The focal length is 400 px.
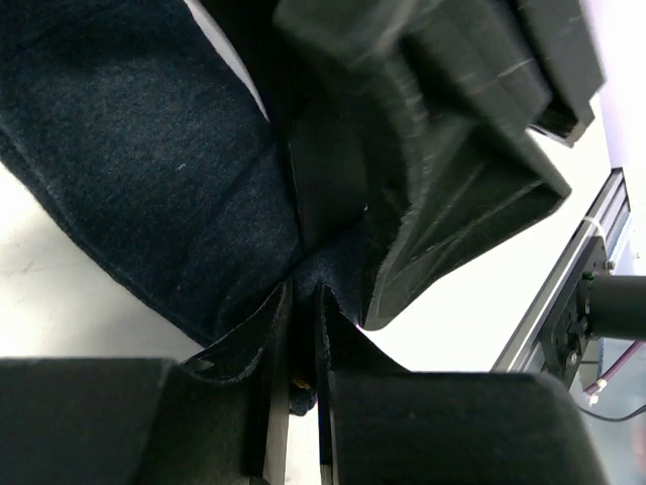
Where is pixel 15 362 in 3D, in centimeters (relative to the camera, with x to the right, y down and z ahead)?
(-2.6, 1.0, 3.4)

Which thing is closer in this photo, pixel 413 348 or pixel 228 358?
pixel 228 358

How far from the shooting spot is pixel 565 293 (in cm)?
37.7

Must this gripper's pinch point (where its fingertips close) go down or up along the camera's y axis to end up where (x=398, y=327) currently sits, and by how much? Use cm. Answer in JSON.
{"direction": "down", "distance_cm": 2.8}

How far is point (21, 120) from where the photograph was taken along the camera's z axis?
0.105 meters

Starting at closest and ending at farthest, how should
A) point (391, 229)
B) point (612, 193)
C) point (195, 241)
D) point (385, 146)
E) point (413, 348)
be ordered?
point (385, 146) < point (391, 229) < point (195, 241) < point (413, 348) < point (612, 193)

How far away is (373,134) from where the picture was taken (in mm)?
74

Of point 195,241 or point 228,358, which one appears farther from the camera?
point 195,241

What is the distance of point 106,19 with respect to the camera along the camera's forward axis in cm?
11.6

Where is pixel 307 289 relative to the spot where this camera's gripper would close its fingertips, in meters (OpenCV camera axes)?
(0.001, -0.001, 0.000)

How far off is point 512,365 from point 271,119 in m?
0.278

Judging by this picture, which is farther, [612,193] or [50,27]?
[612,193]

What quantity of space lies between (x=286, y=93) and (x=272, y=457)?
90 millimetres

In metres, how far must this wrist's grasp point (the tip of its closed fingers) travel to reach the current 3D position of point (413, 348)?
0.105

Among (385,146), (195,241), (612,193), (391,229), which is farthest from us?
(612,193)

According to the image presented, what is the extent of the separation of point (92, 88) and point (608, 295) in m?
0.436

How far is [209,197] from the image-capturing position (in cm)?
13.9

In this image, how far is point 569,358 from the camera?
14.35 inches

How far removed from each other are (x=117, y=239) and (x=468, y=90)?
10.6cm

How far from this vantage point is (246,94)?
150 millimetres

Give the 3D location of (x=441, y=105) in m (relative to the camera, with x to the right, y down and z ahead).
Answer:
(0.022, -0.026, 0.073)

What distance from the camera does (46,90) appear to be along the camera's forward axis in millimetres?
109

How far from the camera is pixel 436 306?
0.802 feet

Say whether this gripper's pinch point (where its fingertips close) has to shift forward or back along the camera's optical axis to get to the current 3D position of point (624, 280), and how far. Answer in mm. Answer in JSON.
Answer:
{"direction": "forward", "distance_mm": 225}

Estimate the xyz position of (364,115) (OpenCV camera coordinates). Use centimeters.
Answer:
(0.8, -2.3, 6.9)

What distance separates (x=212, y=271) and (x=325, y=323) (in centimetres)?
5.5

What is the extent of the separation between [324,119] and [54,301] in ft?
0.319
